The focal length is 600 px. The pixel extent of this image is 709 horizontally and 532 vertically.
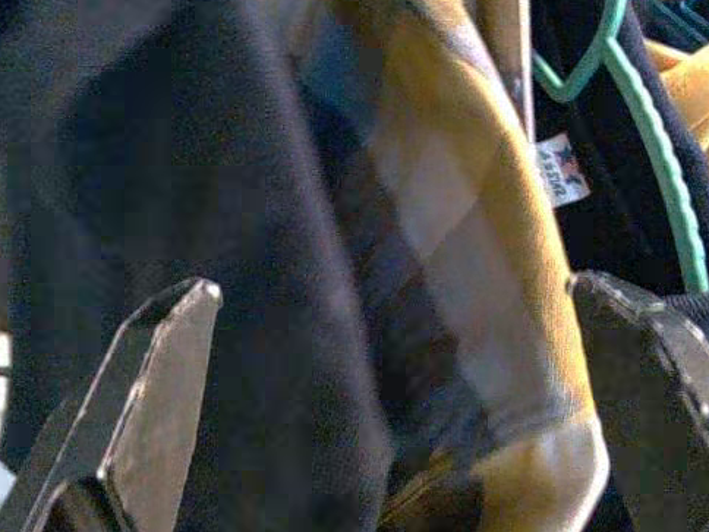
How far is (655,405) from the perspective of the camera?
80mm

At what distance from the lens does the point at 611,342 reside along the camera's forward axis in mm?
94

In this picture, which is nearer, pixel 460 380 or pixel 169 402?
pixel 169 402

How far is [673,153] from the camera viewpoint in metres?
0.185

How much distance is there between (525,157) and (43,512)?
0.119 metres

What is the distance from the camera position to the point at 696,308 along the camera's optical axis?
0.546 feet

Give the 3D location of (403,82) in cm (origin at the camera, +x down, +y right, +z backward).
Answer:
(-5.2, 1.4, -16.4)

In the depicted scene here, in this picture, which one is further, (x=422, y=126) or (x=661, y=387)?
(x=422, y=126)

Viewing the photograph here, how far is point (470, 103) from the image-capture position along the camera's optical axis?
0.150 meters

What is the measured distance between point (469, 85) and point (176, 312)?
9.9cm

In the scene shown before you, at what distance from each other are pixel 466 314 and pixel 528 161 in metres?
0.042

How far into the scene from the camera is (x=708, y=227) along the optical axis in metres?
0.183

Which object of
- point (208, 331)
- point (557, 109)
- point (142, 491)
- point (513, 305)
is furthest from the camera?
point (557, 109)

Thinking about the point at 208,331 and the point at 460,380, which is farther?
the point at 460,380

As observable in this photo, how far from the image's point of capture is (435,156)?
160 millimetres

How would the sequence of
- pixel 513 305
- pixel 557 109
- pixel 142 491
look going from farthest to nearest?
pixel 557 109
pixel 513 305
pixel 142 491

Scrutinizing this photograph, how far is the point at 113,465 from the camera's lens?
0.068m

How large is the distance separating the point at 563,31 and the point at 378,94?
94mm

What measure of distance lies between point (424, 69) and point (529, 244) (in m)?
0.057

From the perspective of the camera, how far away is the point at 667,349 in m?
0.078

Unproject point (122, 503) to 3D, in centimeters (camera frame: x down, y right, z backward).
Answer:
(2.8, -2.7, -7.1)

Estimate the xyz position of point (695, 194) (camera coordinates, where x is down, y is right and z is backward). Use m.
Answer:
(-0.023, 0.109, -0.185)
